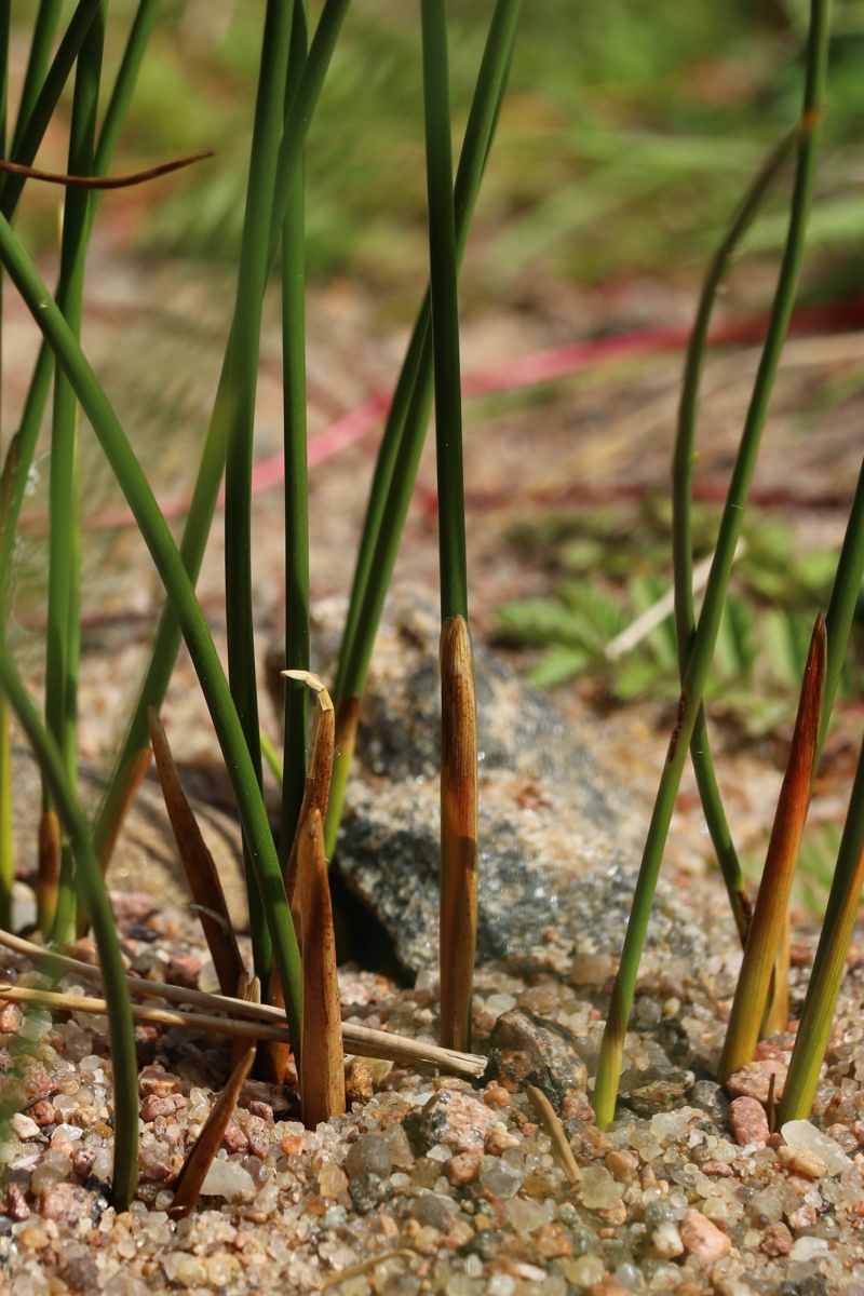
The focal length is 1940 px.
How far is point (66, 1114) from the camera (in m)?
0.18
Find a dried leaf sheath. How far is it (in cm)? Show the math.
Position in the image: (777, 866)
Endpoints: (726, 1080), (823, 621)
Span in the image = sqrt((823 - 726)^2 + (1080 - 621)^2) = 469 px
Actual span ≈ 4.4 cm
Depth = focal length * actual span / span in the image = 1940 * 4.4 / 469 = 18.2 cm
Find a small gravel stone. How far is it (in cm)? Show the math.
Position in the image: (537, 1055)
Endpoints: (495, 1028), (584, 1089)
Span in the image = sqrt((584 - 495)^2 + (1089 - 1028)^2) = 108 px
Actual span ≈ 1.1 cm
Depth = focal length * actual span / span in the image = 1940 * 1.1 / 108 = 19.8 cm
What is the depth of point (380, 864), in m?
0.22
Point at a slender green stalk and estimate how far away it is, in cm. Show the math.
Position in the image: (686, 526)
Endpoints: (744, 941), (796, 131)
Span in the image = sqrt((796 - 744)^2 + (941 - 131)^2) = 812 px
Actual span ≈ 7.7 cm
Depth = focal length * actual span / span in the image = 1940 * 7.7 / 812 = 18.4 cm
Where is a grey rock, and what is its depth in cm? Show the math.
Position in the image: (522, 812)
Endpoints: (316, 626), (689, 968)
Span in the image = sqrt((689 - 316)^2 + (968 - 626)^2) = 506 px
Actual span ≈ 6.0 cm
Depth = focal length * actual span / span in the image = 1940 * 6.0 / 506 = 23.0 cm
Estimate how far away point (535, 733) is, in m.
0.25
